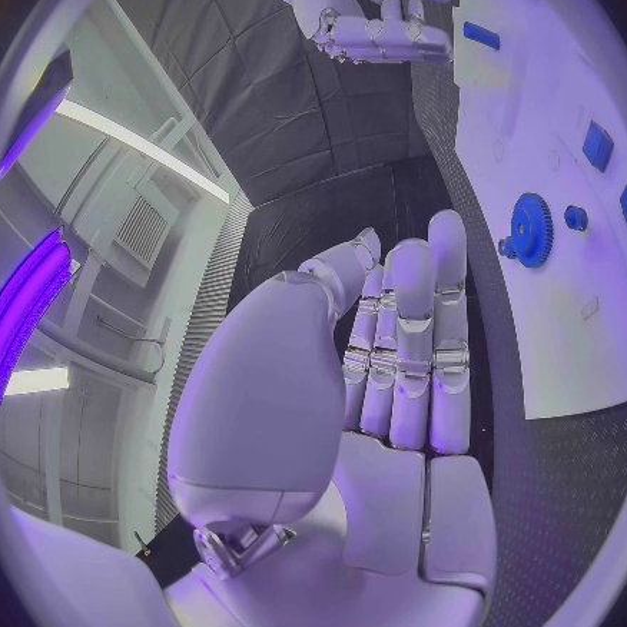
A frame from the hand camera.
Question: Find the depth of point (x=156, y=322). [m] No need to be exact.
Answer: 1.45 metres from the camera.

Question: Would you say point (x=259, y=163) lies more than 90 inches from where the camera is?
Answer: no

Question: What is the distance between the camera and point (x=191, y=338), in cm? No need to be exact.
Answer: It's roughly 119 centimetres from the lens.

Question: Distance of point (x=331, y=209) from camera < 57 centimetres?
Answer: no

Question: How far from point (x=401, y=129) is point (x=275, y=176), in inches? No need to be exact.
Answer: About 32 inches.

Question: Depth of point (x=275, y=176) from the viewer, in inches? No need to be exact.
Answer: Maybe 46 inches.

